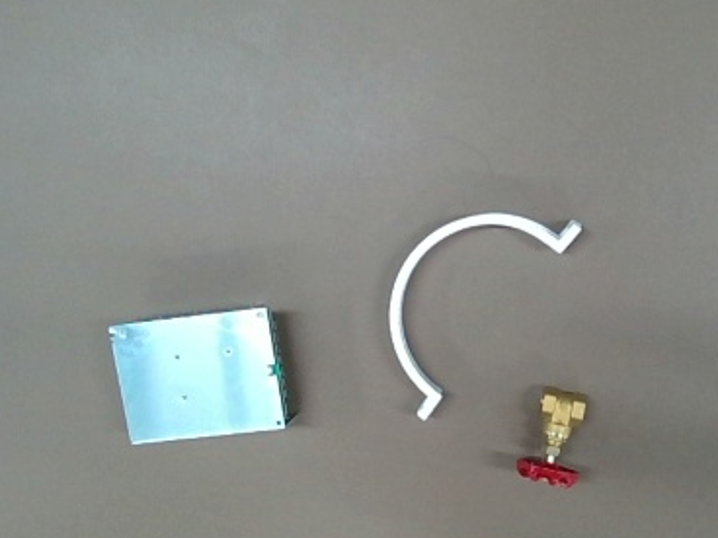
The depth of the point at (266, 287) is 0.639 metres.
Measured from the camera, the point at (319, 221) is 0.626 metres away.
The distance from the camera to the point at (596, 359) is 0.597 metres.
From the point at (625, 264) to the point at (147, 43) it is 0.421 metres.
The distance from the camera to the point at (625, 264) comes out to 0.587 metres.
Looking through the camera, the point at (147, 43) is about 0.636 metres away.
The camera is separated from the point at (562, 102) by 0.585 metres.
